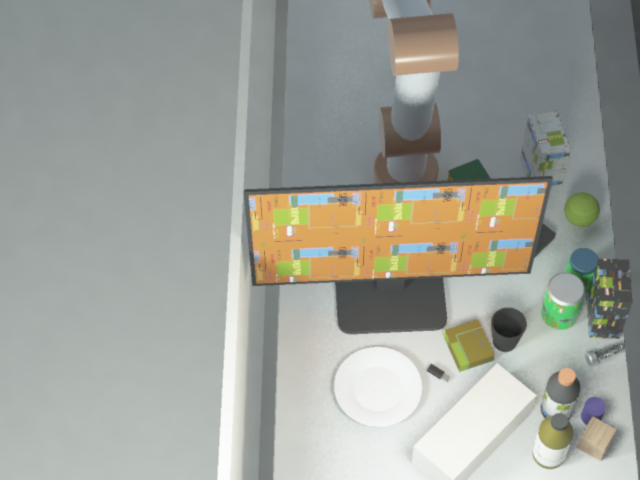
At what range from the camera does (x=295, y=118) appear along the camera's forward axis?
323.6 centimetres

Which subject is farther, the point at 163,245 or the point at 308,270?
the point at 163,245

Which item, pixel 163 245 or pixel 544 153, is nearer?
pixel 544 153

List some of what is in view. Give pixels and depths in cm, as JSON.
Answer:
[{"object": "monitor", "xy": [394, 242], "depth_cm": 281.9}, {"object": "cup", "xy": [507, 328], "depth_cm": 295.6}]

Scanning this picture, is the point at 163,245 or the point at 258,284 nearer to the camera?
the point at 258,284

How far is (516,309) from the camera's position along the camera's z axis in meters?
2.90

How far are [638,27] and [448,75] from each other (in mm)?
1079

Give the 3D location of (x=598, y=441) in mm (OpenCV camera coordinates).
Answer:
(523, 378, 2789)

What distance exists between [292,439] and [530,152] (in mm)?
782

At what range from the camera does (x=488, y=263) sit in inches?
114.41

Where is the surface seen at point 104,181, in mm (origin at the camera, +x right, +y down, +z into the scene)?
(-575, -156, 3964)

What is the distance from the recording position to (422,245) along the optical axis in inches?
111.58

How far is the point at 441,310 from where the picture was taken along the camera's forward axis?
2980 millimetres

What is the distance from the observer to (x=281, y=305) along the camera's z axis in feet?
9.84

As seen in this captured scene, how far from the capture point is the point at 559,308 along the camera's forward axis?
9.483 feet

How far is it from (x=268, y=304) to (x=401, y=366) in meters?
0.91

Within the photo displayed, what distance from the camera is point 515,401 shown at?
2.79 metres

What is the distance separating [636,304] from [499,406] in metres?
1.09
